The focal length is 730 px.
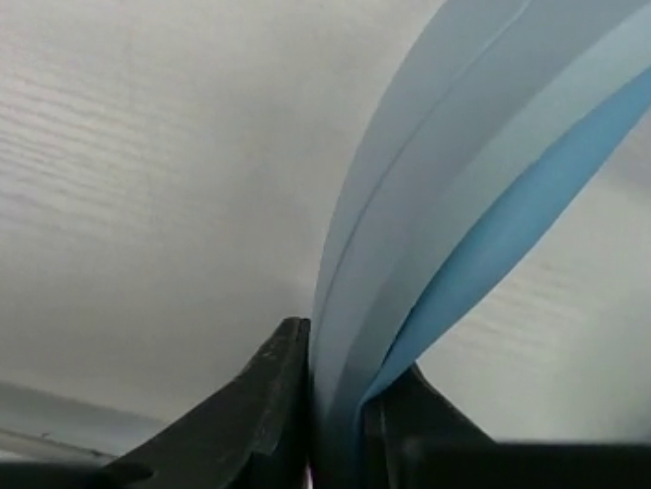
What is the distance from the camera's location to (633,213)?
18.2cm

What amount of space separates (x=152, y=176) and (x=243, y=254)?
2.8 cm

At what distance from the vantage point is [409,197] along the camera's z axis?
99 mm

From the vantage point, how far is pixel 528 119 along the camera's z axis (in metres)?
0.09

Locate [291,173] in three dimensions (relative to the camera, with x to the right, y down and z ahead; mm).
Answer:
(-8, -17, 170)

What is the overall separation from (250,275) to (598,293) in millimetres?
91

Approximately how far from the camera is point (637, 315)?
19.0cm

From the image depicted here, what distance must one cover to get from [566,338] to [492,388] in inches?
0.94

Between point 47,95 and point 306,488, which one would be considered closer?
point 306,488

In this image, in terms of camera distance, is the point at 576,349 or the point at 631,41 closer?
the point at 631,41

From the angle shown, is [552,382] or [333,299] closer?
[333,299]

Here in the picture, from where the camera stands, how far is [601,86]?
83 mm

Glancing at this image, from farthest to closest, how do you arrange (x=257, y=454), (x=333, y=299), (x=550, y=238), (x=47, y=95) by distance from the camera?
1. (x=550, y=238)
2. (x=47, y=95)
3. (x=333, y=299)
4. (x=257, y=454)

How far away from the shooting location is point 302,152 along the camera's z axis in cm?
16.9

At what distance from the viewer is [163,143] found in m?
0.17

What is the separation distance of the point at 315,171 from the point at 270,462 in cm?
9.9

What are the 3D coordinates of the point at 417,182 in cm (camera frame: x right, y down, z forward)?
(1.3, -0.8, 9.9)

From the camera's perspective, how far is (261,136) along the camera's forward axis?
16.7 centimetres

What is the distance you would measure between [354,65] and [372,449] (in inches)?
4.09

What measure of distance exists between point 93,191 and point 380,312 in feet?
0.31

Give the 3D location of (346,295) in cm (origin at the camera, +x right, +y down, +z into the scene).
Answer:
(0.3, 0.8, 10.7)

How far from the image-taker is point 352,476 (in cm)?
10.8

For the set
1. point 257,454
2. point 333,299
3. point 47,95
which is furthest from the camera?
point 47,95
